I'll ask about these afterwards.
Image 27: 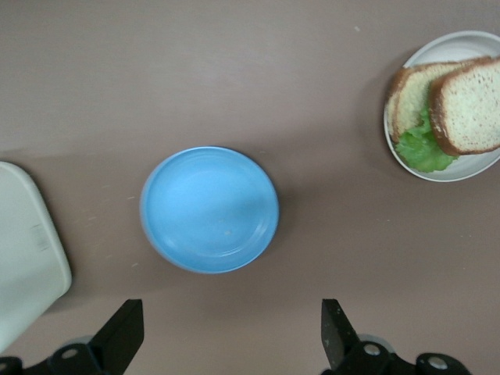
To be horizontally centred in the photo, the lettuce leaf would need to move left.
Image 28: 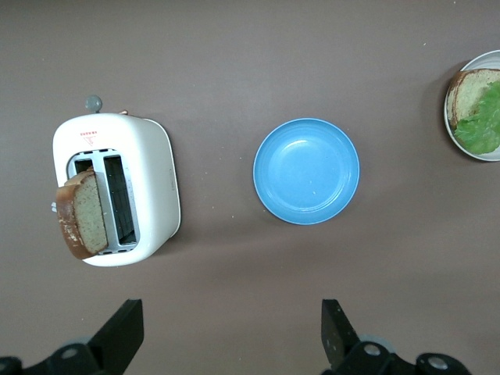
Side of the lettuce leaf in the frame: right.
